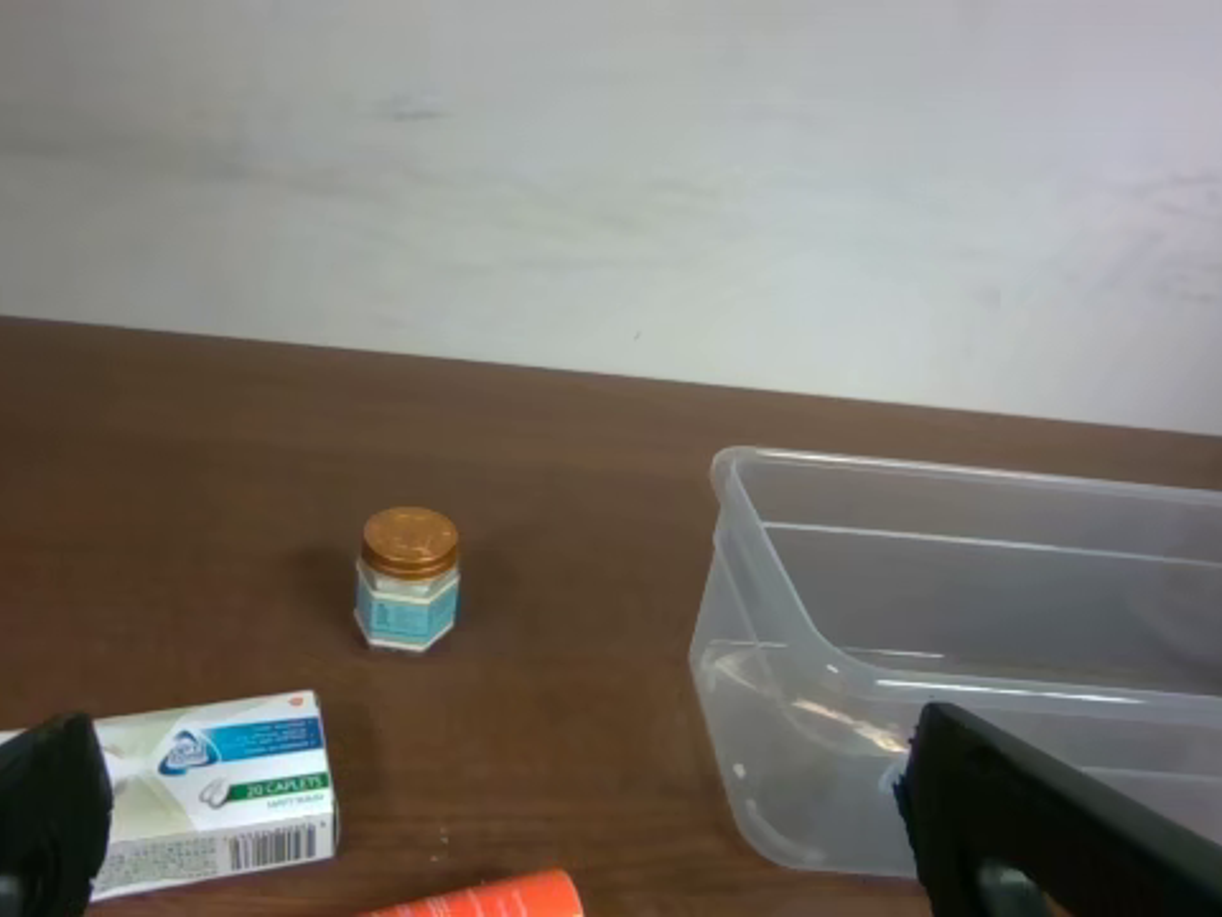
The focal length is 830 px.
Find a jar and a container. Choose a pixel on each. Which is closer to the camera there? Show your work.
Jar: at (406, 559), depth ≈ 33.1 cm
Container: at (1062, 602), depth ≈ 37.0 cm
Compare the depths: 33.1 < 37.0
Answer: jar
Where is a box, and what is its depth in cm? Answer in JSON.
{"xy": [220, 765], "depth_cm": 26.1}
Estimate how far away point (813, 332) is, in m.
0.639
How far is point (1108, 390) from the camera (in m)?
0.674
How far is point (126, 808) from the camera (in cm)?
24.5
